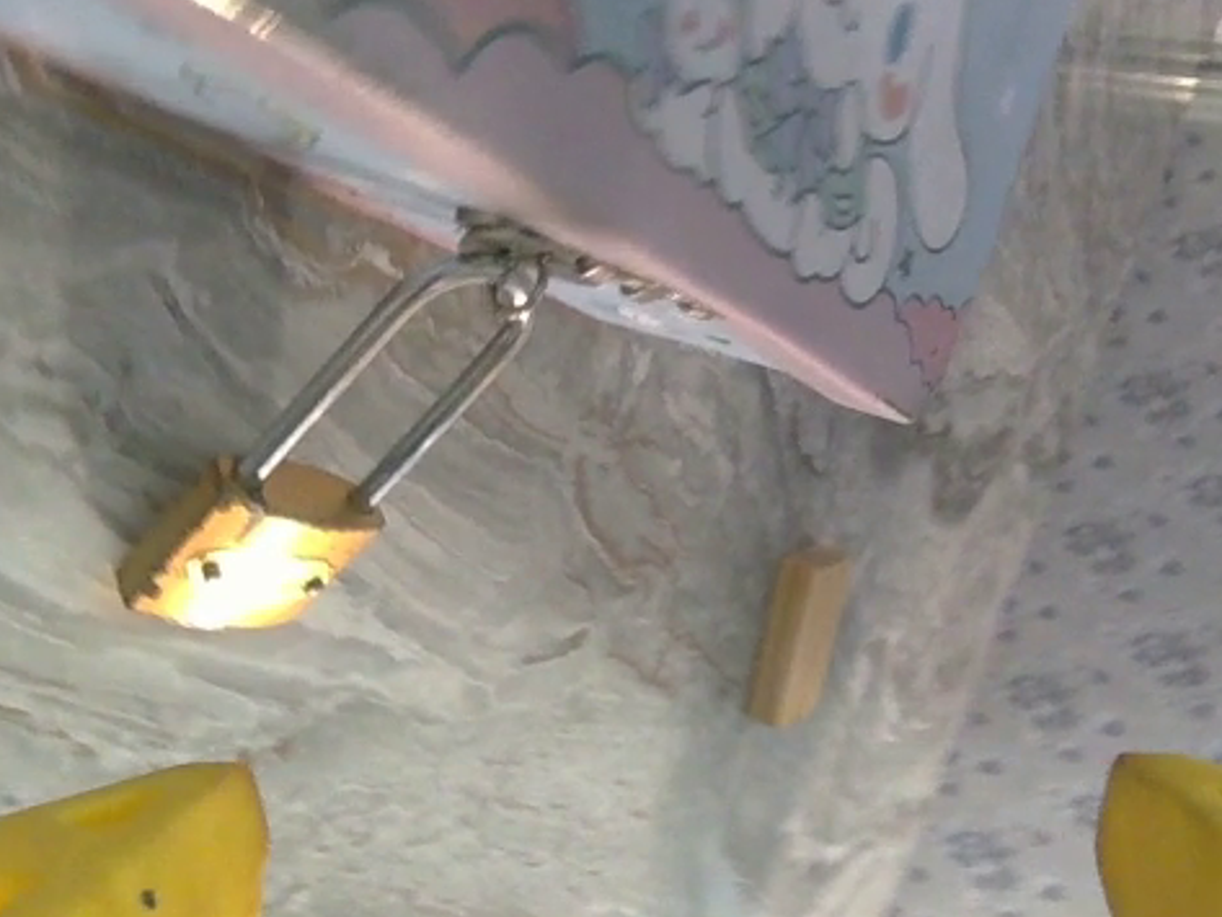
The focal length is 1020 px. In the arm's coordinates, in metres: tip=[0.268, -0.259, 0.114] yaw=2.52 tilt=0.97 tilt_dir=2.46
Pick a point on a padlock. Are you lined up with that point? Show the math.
Padlock: at (249, 543)
Where the gripper would land if it went straight down: (98, 497)
Offset right in the image ≈ 0.010 m
Offset up in the image ≈ -0.006 m
Image right, in the arm's axes = (cos(yaw), sin(yaw)) = (cos(2.52), sin(2.52)) = (-0.813, 0.582)
Image up, in the arm's axes = (-sin(yaw), cos(yaw)) = (-0.582, -0.813)
Move = offset right * image right + offset up * image up = 0.010 * (-0.813, 0.582) + (-0.006) * (-0.582, -0.813) = (-0.005, 0.011) m
Goal = tip + move = (0.268, -0.259) + (-0.005, 0.011) = (0.263, -0.248) m
Distance to move = sqrt((-0.005)^2 + 0.011^2) = 0.012 m
Lined up (within 0.02 m)? 0.012 < 0.02, so yes
